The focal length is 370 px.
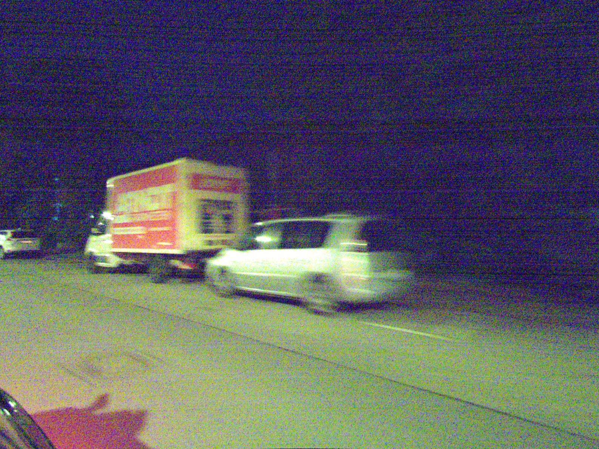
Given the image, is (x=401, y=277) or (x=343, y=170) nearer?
(x=401, y=277)

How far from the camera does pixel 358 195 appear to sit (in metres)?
10.0

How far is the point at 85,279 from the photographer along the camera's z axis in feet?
39.4

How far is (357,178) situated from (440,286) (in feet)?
13.0

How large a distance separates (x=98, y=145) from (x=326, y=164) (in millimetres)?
24802

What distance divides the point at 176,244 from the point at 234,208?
6.43 ft

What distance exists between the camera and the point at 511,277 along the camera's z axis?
32.2ft

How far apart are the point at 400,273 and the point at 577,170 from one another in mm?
4273

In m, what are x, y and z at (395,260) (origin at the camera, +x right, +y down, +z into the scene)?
(1.67, 0.60, 6.41)

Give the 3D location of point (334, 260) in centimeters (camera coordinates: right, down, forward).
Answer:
(58, 58, 610)

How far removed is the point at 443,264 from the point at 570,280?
299 centimetres

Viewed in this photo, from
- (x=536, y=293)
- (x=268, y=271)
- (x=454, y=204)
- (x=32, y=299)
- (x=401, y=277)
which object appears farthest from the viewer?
(x=454, y=204)

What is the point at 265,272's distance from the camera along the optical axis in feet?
23.9

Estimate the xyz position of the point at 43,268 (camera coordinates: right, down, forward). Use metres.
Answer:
(-11.09, 1.86, 16.48)

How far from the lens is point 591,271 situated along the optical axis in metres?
7.04

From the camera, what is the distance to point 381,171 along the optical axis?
428 inches

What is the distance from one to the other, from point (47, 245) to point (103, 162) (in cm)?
730

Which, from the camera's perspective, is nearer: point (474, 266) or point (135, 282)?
point (474, 266)

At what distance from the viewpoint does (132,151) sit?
1279 inches

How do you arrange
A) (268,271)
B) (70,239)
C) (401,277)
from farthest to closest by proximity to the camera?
(70,239) → (268,271) → (401,277)

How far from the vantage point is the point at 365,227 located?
5.99 m

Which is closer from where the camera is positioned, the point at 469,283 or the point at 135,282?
the point at 469,283

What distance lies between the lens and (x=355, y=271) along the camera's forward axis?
5916 mm
